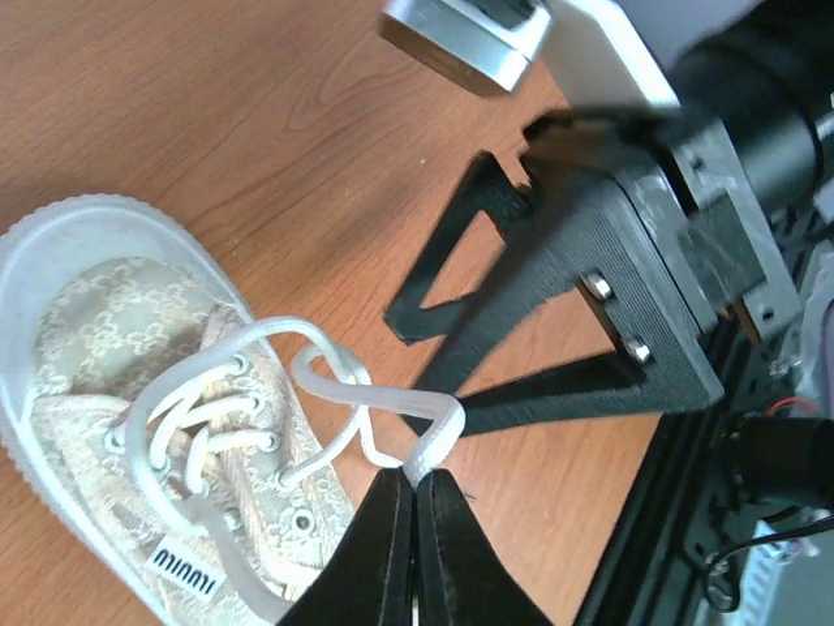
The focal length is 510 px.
To sit at the horizontal centre of the frame, the shoe should move right.
Centring the small printed tongue label horizontally in the photo means moving it to the right.
Along the image's vertical axis, the shoe is displaced from the small printed tongue label in this direction: up.
